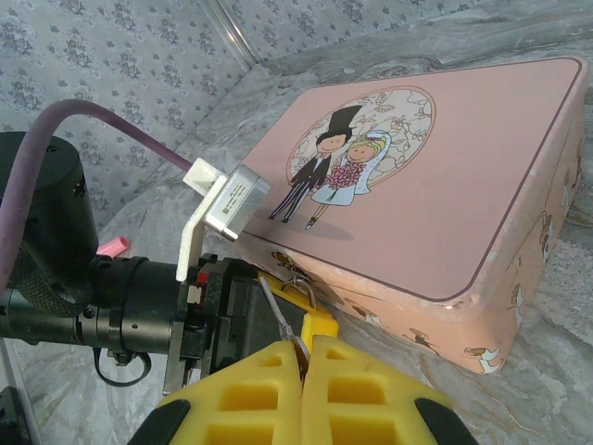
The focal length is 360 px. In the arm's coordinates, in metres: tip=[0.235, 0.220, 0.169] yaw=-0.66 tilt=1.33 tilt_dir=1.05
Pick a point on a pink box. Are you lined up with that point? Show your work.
Pink box: pixel (419, 220)
Where the gripper would land if it went straight down: (396, 440)
Gap right in the picture ≈ 0.037 m
Gap up in the picture ≈ 0.097 m
Picture right, in the arm's axes = (cos(yaw), sin(yaw)) = (cos(-0.66), sin(-0.66)) = (0.790, -0.613)
Picture up, in the arm's axes = (-sin(yaw), cos(yaw)) = (0.613, 0.790)
Move = gap right · picture right + gap up · picture up = 0.037 · (0.790, -0.613) + 0.097 · (0.613, 0.790) = (0.089, 0.054) m
Target = tip + move = (0.235, 0.220) + (0.089, 0.054) = (0.324, 0.274) m
Length of the move = √(0.089² + 0.054²) = 0.104 m
Lined up (within 0.02 m)? 0.104 ≥ 0.02, so no
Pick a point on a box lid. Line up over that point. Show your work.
Box lid: pixel (414, 197)
Where the gripper would land if it went straight down: (396, 440)
Gap right in the picture ≈ 0.040 m
Gap up in the picture ≈ 0.115 m
Picture right, in the arm's axes = (cos(yaw), sin(yaw)) = (cos(-0.66), sin(-0.66)) = (0.790, -0.613)
Picture up, in the arm's axes = (-sin(yaw), cos(yaw)) = (0.613, 0.790)
Move = gap right · picture right + gap up · picture up = 0.040 · (0.790, -0.613) + 0.115 · (0.613, 0.790) = (0.102, 0.066) m
Target = tip + move = (0.235, 0.220) + (0.102, 0.066) = (0.337, 0.286) m
Length of the move = √(0.102² + 0.066²) = 0.121 m
Lined up before moving (within 0.02 m)? 0.121 ≥ 0.02, so no
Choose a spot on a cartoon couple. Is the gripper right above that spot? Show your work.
Cartoon couple: pixel (336, 189)
Where the gripper would land if it went straight down: (396, 440)
Gap right in the picture ≈ -0.005 m
Gap up in the picture ≈ 0.150 m
Picture right, in the arm's axes = (cos(yaw), sin(yaw)) = (cos(-0.66), sin(-0.66)) = (0.790, -0.613)
Picture up, in the arm's axes = (-sin(yaw), cos(yaw)) = (0.613, 0.790)
Move = gap right · picture right + gap up · picture up = -0.005 · (0.790, -0.613) + 0.150 · (0.613, 0.790) = (0.088, 0.122) m
Target = tip + move = (0.235, 0.220) + (0.088, 0.122) = (0.323, 0.342) m
Length of the move = √(0.088² + 0.122²) = 0.150 m
Lined up (within 0.02 m)? 0.150 ≥ 0.02, so no
